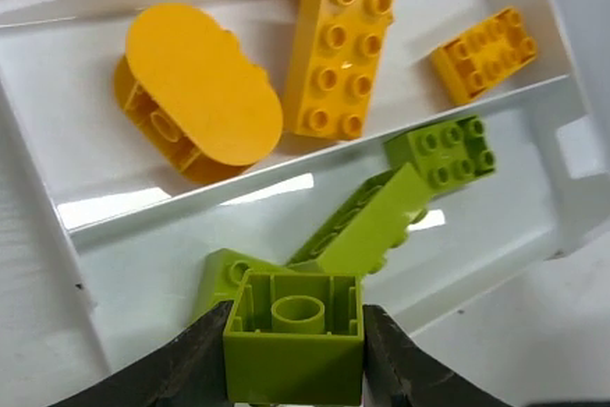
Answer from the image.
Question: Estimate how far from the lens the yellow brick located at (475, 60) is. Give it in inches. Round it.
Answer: That's 11 inches.

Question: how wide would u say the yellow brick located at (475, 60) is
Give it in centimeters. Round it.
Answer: 3 centimeters or so.

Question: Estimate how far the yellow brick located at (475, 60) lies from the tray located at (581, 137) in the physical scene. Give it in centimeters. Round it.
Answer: 10 centimeters

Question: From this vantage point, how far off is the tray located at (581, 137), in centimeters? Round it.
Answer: 33 centimeters, roughly.

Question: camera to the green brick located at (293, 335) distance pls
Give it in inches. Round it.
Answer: Its depth is about 5 inches.

